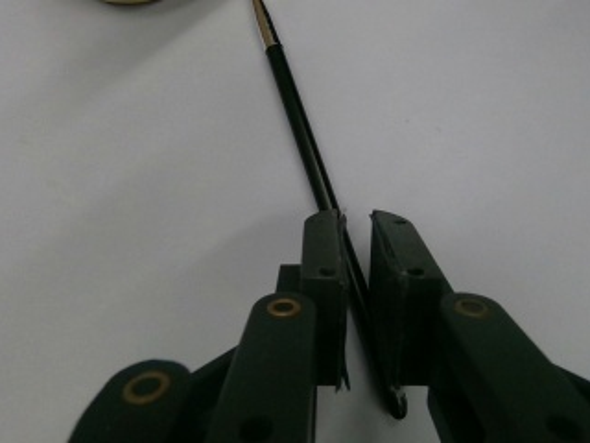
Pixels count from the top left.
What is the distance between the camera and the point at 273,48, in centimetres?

13.1 centimetres.

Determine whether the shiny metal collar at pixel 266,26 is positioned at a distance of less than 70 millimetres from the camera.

No.

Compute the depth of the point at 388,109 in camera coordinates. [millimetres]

127 millimetres.

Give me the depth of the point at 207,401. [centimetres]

6.3 centimetres.

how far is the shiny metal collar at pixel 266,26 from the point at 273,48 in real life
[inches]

0.4 inches.

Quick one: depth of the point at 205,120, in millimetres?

126 millimetres.

